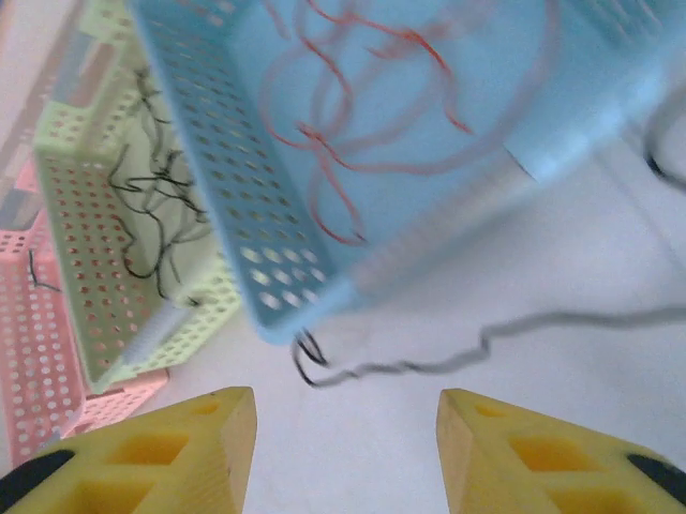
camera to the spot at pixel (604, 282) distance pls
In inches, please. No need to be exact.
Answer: 8
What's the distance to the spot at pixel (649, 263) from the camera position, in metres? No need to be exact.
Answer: 0.18
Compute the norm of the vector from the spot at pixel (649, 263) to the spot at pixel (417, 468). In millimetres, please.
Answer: 166
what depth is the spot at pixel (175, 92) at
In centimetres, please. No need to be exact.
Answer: 28
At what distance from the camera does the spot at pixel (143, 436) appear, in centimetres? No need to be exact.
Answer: 7
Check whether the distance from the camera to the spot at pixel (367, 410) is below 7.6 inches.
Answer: no
